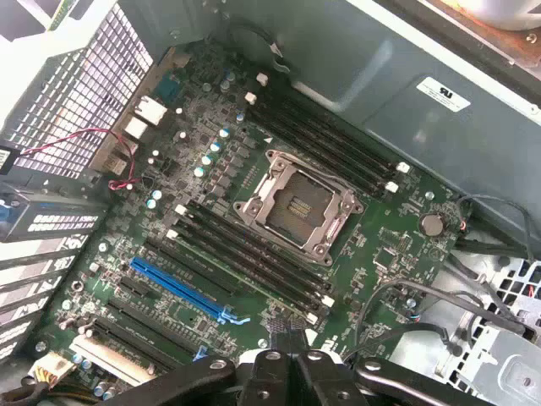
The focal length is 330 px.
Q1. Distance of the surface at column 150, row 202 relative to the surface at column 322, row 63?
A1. 18.5 centimeters.

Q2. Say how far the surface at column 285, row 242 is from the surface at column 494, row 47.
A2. 20.1 centimeters.

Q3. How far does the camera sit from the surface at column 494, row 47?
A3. 18.0 centimeters.

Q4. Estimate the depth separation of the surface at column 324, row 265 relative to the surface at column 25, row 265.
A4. 7.4 centimeters.

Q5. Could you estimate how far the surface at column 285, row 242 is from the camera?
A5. 30.0 centimeters.

